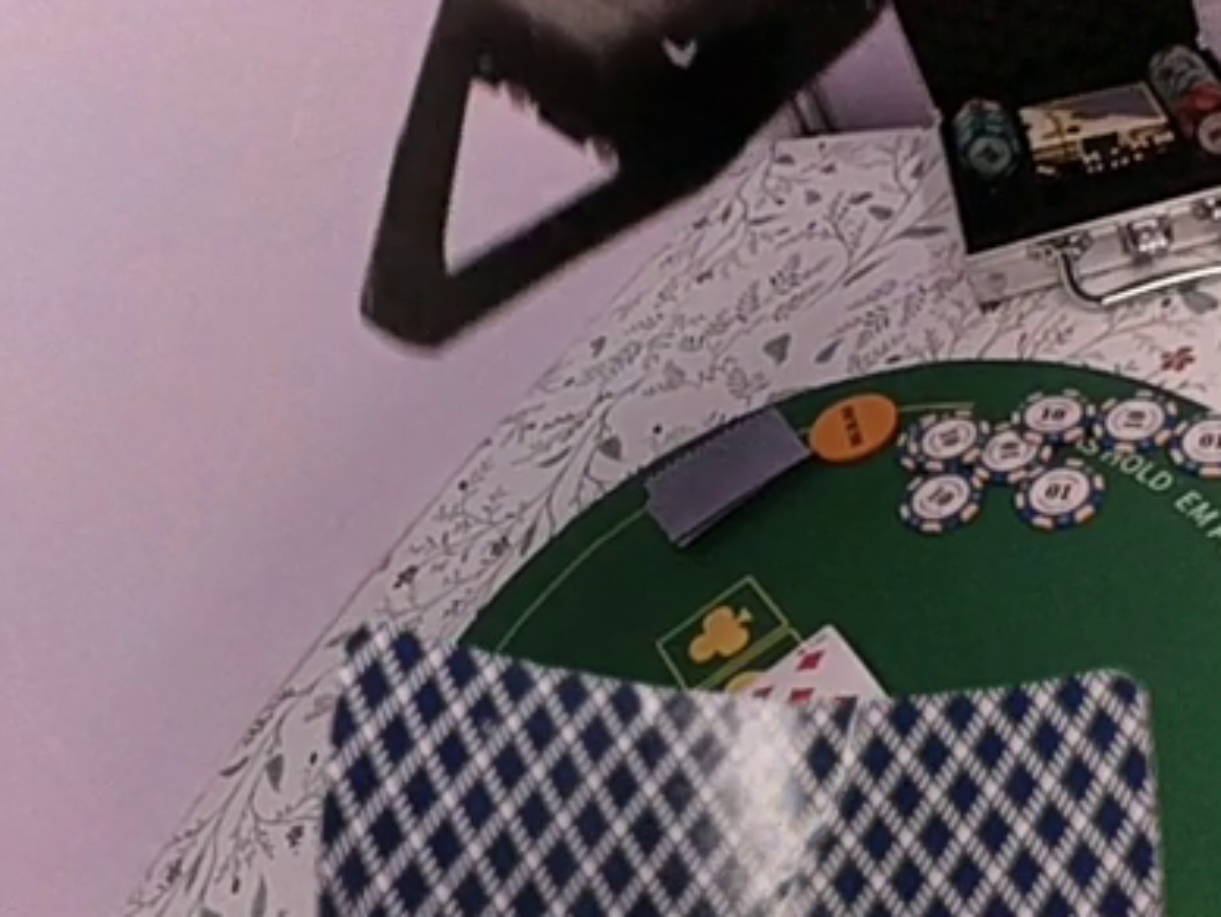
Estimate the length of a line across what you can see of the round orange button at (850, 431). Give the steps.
True span: about 4.9 cm
Edge pixels: (811, 451), (895, 409)
Apparent span = sqrt((895 - 811)^2 + (451 - 409)^2) = 94 px
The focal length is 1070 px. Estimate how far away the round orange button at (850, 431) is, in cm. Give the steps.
Distance = focal length * true span / apparent span = 1070 * 4.9 / 94 = 55.8 cm
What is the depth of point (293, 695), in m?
0.628
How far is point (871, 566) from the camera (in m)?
0.481
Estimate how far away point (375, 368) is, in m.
0.647
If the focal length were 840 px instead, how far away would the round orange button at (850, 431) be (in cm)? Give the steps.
Distance = focal length * true span / apparent span = 840 * 4.9 / 94 = 43.8 cm
